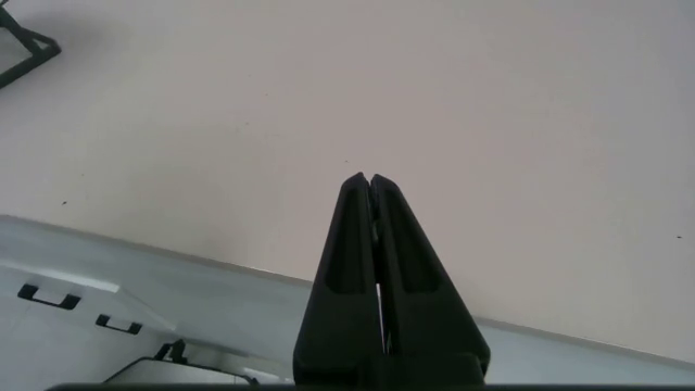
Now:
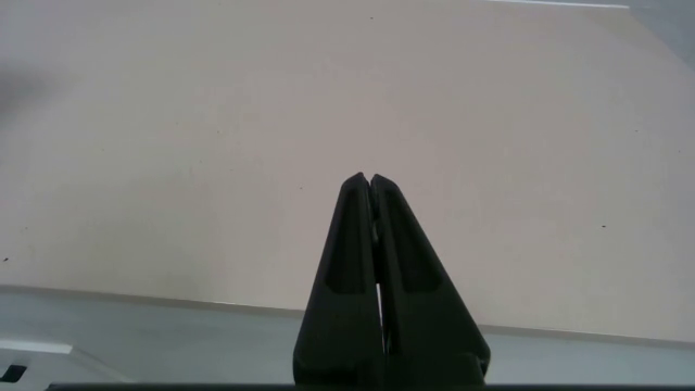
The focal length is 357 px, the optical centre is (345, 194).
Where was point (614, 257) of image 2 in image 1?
[674, 265]
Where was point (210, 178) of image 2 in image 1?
[245, 140]
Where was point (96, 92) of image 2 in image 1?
[137, 41]
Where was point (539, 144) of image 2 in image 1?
[602, 131]
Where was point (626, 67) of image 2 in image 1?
out of view
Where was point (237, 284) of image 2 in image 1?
[266, 250]
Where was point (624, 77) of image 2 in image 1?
out of view
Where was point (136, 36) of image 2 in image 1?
out of view
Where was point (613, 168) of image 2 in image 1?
[687, 165]
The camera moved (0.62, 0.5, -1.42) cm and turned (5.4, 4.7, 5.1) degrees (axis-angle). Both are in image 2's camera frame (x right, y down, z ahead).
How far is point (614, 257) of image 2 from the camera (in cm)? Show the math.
In image 1: (674, 265)
Lens distortion: small
With the camera's turn undone = (674, 265) rotated by (-5.4, -4.7, -5.1) degrees = (635, 267)
Shift in x = 635 - 614 = 21 px
Pixels from centre = 635 - 345 = 290 px
Depth = (focal length * move right - pixels from centre * move ahead) / shift = (357 * 0.62 - 290 * (-1.42)) / 21 = (221.34 - (-411.8)) / 21 = 633.14 / 21 = 30.1 cm
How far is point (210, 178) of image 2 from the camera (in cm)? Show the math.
In image 1: (245, 140)
Lens distortion: small
With the camera's turn undone = (245, 140) rotated by (-5.4, -4.7, -5.1) degrees = (211, 184)
Shift in y = 184 - 178 = 6 px, too small to triangulate
Estimated depth ~ 32.0 cm
